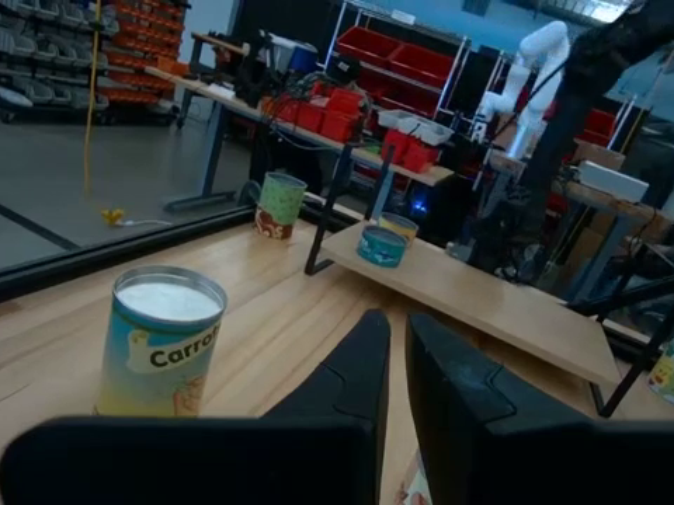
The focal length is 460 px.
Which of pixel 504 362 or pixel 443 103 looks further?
pixel 443 103

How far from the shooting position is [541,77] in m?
2.023

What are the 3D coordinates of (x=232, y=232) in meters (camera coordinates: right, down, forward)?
(-0.151, -0.029, 0.671)

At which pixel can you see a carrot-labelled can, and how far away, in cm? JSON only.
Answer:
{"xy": [164, 344], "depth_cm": 26.6}

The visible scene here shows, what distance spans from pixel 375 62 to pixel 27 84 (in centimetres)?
284.9

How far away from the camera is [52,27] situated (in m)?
3.644

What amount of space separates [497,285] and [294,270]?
310 mm

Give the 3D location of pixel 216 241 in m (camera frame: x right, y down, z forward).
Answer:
(-0.159, -0.014, 0.618)

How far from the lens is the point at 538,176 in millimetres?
681

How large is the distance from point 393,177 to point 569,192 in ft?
3.139

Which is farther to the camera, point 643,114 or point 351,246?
point 643,114

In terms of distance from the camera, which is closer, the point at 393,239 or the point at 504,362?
the point at 504,362

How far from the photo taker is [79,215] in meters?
2.476

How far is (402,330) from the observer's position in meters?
0.546

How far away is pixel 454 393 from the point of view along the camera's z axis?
0.223 ft

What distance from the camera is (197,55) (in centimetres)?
453.6

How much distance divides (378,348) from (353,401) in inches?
0.80

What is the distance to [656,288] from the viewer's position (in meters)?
0.647
